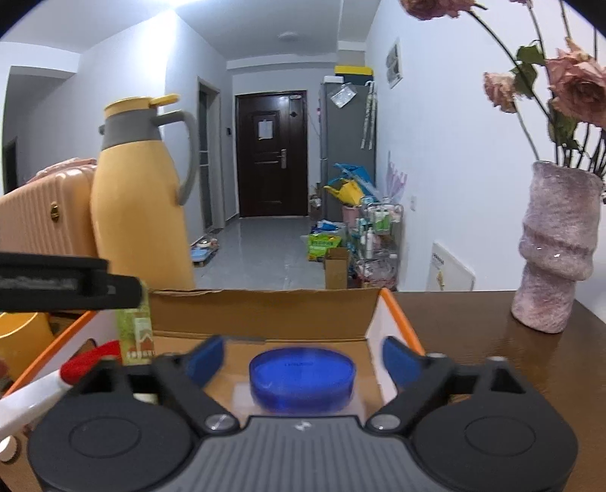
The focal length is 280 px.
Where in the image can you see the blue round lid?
(302, 382)

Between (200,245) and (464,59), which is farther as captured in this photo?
(200,245)

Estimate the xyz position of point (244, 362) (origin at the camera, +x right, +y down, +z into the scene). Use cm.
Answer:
(-6.5, 9.7, 29.3)

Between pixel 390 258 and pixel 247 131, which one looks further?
pixel 247 131

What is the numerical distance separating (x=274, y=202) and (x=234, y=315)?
436.6 cm

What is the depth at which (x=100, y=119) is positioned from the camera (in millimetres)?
2043

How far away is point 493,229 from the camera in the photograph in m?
0.776

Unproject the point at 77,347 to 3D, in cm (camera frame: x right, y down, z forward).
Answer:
(-23.6, 7.8, 21.5)

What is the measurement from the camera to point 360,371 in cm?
27.8

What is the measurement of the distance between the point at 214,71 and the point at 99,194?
157.54 inches

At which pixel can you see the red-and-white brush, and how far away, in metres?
[81,365], 0.181 metres

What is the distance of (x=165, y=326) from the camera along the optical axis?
0.326m

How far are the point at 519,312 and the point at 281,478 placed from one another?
1.478ft

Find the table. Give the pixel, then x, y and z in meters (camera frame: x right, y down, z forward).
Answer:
[492, 329], at (0.267, 0.080, 0.329)

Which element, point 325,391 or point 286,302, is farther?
point 286,302

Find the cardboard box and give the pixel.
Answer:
(265, 310)

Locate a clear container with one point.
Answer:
(242, 396)

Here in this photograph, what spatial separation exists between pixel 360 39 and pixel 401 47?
1.671m

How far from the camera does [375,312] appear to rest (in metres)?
0.307

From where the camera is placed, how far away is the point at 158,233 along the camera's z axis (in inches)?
12.71

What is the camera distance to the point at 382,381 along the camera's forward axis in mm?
254

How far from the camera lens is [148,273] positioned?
32.7 cm
